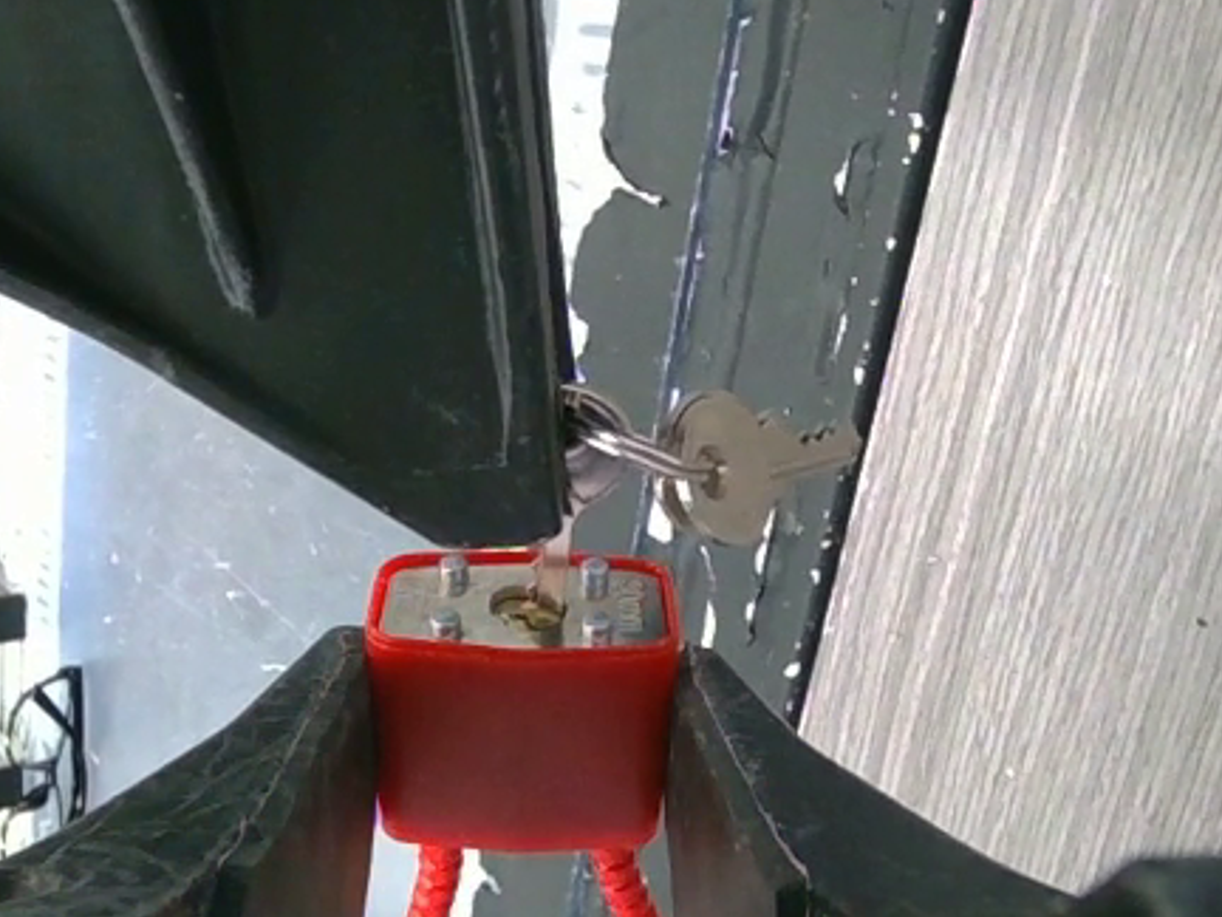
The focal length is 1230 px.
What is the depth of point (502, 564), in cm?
13.9
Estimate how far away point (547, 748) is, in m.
0.133
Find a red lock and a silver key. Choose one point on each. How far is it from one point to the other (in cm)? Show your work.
Red lock: pixel (521, 689), depth ≈ 12.9 cm
Silver key: pixel (756, 457), depth ≈ 13.1 cm
Gap in the image plane ≈ 3.5 cm
Depth gap = 13.1 - 12.9 = 0.2 cm
Total distance = sqrt(gap in the image plane^2 + depth gap^2) = sqrt(3.5^2 + 0.2^2) = 3.5 cm
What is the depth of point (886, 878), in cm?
7.7
